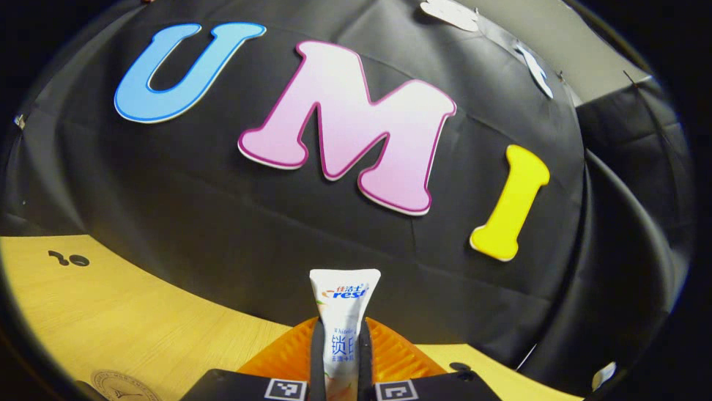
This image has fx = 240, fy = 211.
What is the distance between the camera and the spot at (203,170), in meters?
The depth is 0.341 m.
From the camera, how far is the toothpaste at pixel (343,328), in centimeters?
Maybe 11.5 cm.
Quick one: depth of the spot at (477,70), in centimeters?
Somewhere near 46.8 cm.
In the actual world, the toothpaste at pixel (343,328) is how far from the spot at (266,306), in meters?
About 0.367 m.
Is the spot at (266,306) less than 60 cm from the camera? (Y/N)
Y.
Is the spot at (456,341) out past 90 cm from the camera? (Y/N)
N.
